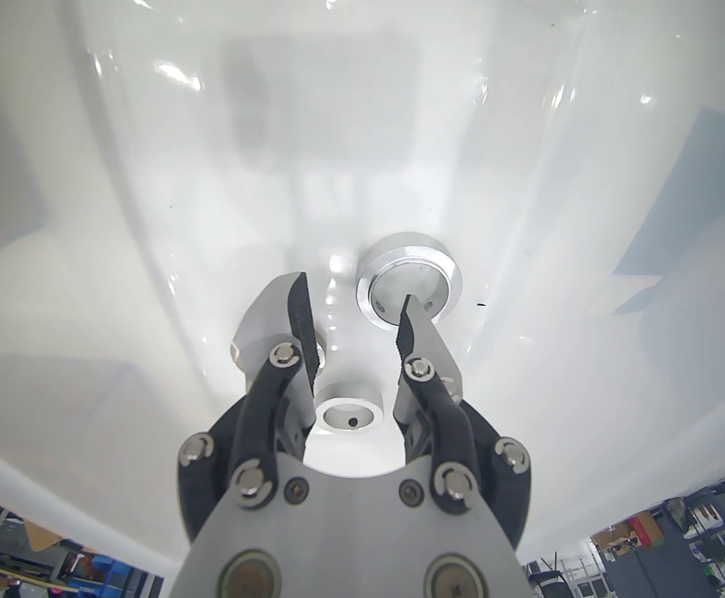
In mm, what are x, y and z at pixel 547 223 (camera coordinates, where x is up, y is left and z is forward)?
(37, -91, 123)

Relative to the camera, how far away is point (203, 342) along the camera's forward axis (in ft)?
0.55

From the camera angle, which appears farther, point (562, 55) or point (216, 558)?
point (562, 55)

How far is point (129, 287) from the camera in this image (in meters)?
0.14

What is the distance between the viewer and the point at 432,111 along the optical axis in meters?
0.10

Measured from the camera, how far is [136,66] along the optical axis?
8.7 cm

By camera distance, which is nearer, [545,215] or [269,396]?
[269,396]

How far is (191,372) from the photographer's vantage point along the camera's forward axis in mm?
186

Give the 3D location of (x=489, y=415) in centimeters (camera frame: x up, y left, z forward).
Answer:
(-9.4, -11.4, 22.0)

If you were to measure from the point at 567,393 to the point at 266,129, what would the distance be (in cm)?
26.6

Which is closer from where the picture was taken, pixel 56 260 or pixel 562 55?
pixel 562 55

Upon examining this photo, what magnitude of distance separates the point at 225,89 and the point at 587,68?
13.2cm

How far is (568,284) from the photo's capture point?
144mm

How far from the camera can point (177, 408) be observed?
213 millimetres

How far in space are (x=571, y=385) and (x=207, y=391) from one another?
0.901 feet

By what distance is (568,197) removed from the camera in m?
0.12

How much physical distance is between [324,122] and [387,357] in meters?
0.13
